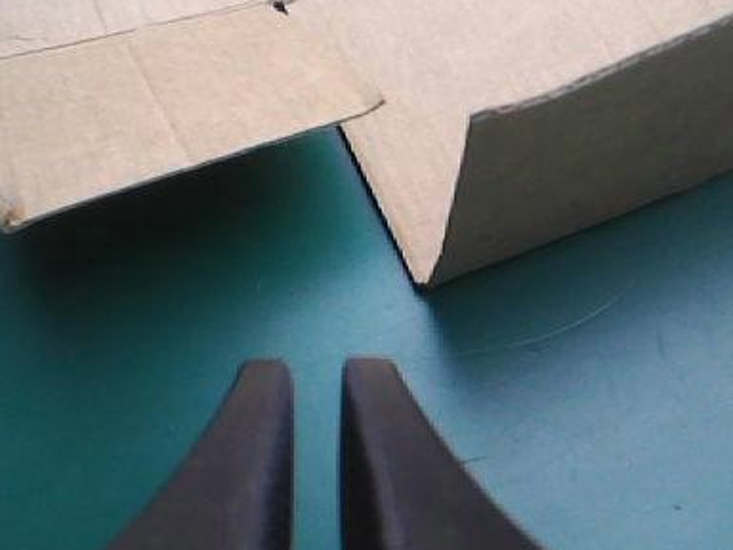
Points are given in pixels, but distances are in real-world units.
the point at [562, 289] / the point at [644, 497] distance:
5.0 cm
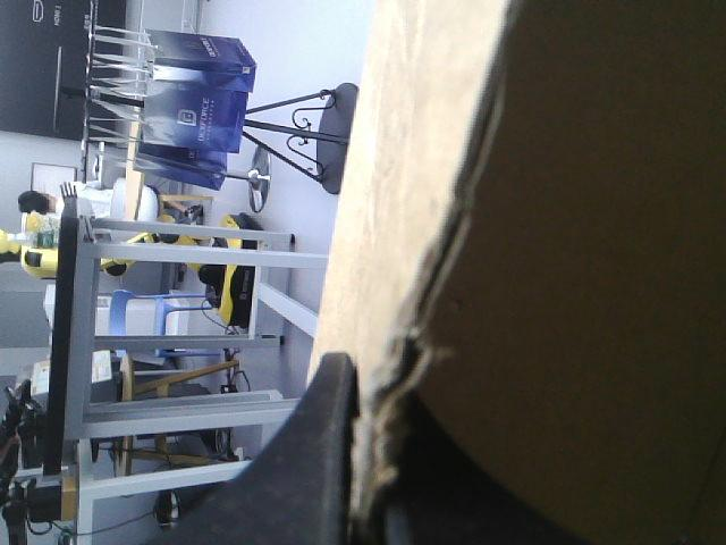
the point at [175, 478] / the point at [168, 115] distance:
154.6 cm
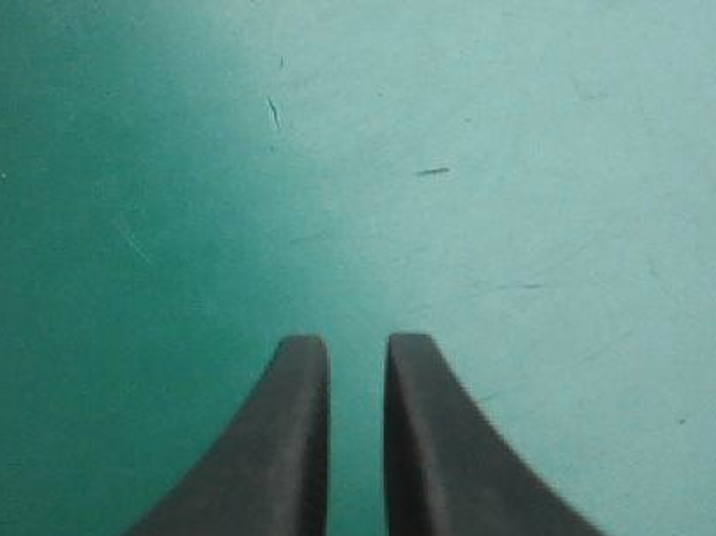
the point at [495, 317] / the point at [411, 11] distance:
9.2 cm
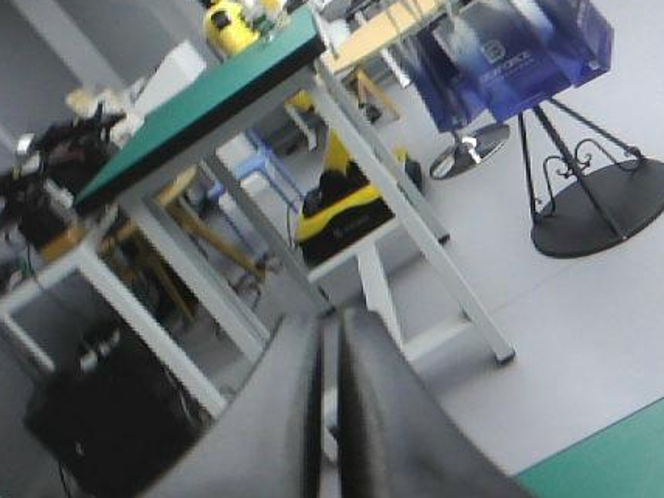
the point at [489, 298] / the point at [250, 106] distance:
132.2 cm
